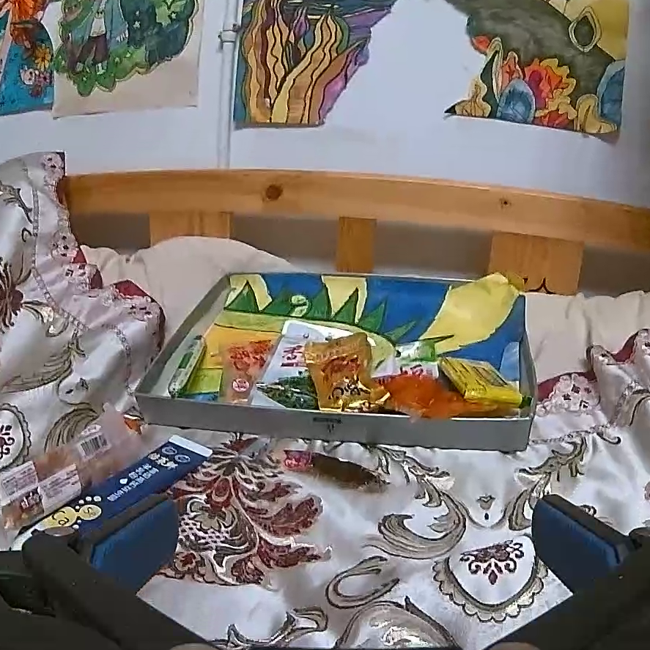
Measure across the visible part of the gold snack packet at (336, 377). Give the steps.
Physical size ≈ 5.3 cm
Opposite edges: (314, 385), (371, 367)
Size in the image = √((371 − 314)² + (385 − 367)²) = 60 px
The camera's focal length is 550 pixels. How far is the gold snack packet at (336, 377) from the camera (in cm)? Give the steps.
Depth = focal length × physical size / size in the image = 550 × 5.3 / 60 = 48.6 cm
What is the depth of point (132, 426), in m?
0.430
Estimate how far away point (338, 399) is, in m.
0.469
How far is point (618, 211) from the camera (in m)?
0.601
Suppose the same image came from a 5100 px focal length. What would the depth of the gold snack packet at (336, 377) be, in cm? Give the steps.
Depth = focal length × physical size / size in the image = 5100 × 5.3 / 60 = 450.5 cm
